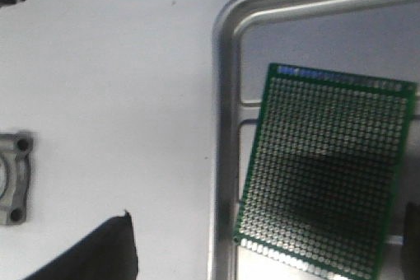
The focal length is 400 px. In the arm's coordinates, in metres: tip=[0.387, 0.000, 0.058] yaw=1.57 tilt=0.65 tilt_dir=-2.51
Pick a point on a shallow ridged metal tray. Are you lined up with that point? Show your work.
Shallow ridged metal tray: at (226, 149)
Where the gripper would land, going straight down: (319, 227)
Offset right in the picture ~ -0.041 m
Offset up in the picture ~ 0.033 m
Picture right, in the arm's axes = (cos(yaw), sin(yaw)) = (cos(1.57), sin(1.57)) = (0.001, 1.000)
Picture up, in the arm's axes = (-sin(yaw), cos(yaw)) = (-1.000, 0.001)
Move = offset right * picture right + offset up * picture up = -0.041 * (0.001, 1.000) + 0.033 * (-1.000, 0.001) = (-0.033, -0.041) m
Target = tip + move = (0.387, 0.000) + (-0.033, -0.041) = (0.354, -0.041) m
Distance to move = sqrt((-0.033)**2 + (-0.041)**2) = 0.053 m
Lined up (within 0.02 m)? 0.053 >= 0.02, so no
